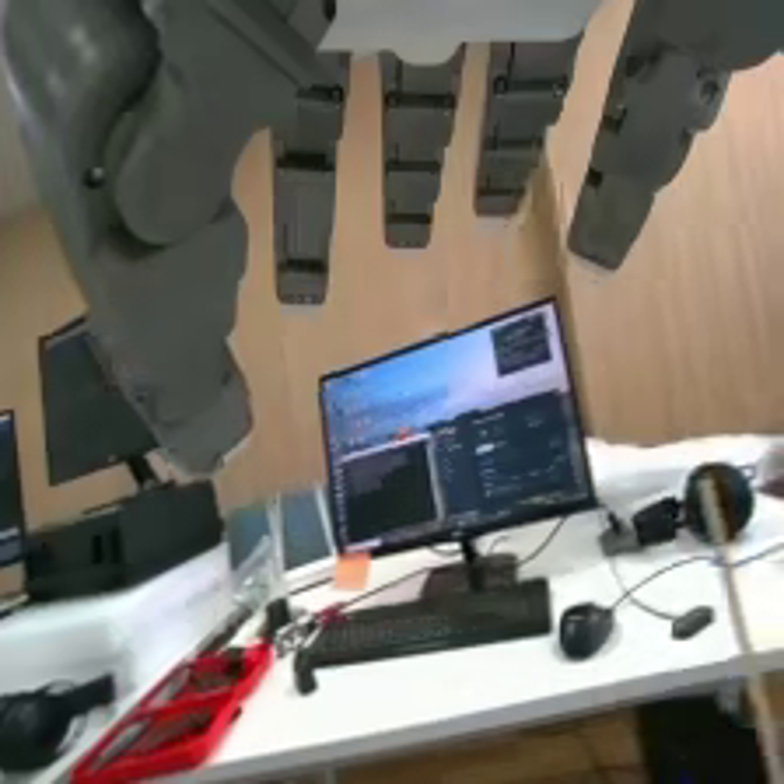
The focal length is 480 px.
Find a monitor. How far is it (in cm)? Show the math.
Position in the image: (477, 432)
Opposite edges: (330, 466), (574, 403)
Size in pixels = √((574 - 330)² + (466 - 403)²) = 252 px
Actual size ≈ 52.5 cm
Distance from the camera = focal length · actual size / size in pixels = 480 · 52.5 / 252 = 100.0 cm
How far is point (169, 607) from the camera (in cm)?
108.1
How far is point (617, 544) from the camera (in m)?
0.94
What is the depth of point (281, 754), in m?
0.63
